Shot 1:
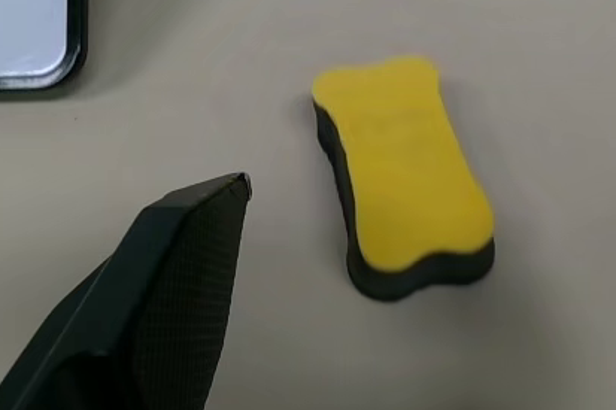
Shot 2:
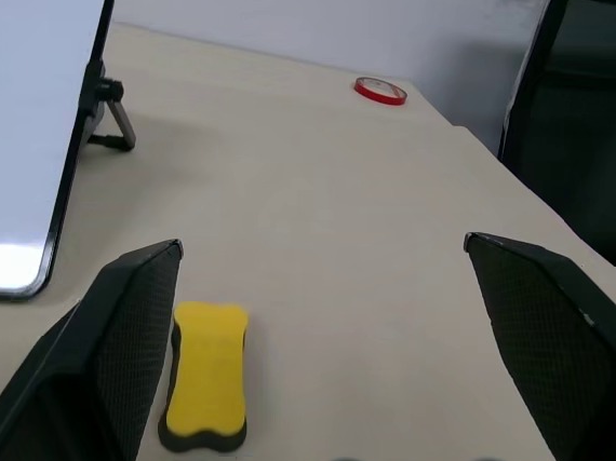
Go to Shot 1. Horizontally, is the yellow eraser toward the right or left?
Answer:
right
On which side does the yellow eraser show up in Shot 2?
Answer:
left
